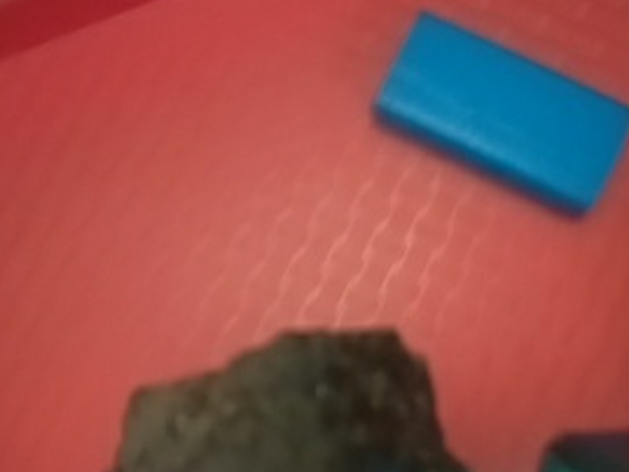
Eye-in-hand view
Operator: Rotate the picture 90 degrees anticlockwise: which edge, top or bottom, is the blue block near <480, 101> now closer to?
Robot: top
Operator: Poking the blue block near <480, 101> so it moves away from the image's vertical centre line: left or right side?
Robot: left
